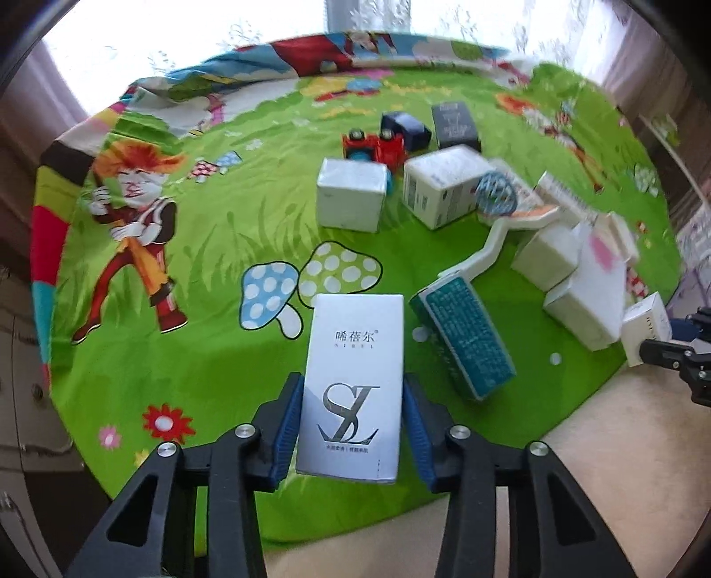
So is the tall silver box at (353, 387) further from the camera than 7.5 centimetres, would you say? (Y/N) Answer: Y.
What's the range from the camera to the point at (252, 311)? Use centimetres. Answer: 17.9
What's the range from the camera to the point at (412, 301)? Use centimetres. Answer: 15.4
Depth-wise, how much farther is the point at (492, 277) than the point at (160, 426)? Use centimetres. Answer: 5.1
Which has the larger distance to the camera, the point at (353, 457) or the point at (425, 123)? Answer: point at (425, 123)
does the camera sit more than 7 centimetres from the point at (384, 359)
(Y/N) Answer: Y.
